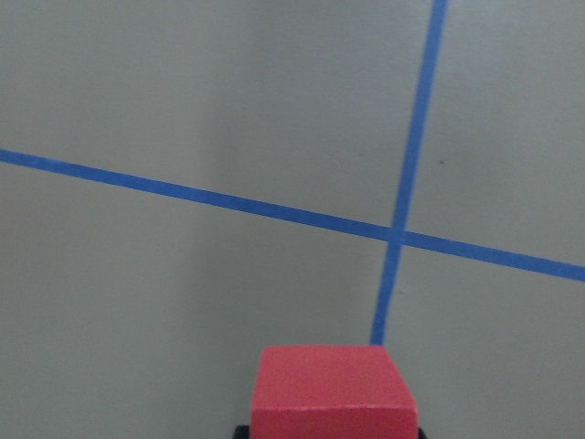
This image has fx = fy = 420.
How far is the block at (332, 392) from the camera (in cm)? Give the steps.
Actual size ≈ 5.0 cm
Edges: (254, 392), (409, 392)
Size in the image = 409 − 254 = 155 px
Depth = focal length × actual size / size in the image = 420 × 5.0 / 155 = 13.5 cm
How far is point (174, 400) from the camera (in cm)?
32.7
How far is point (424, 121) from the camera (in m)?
0.298
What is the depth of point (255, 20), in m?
0.311
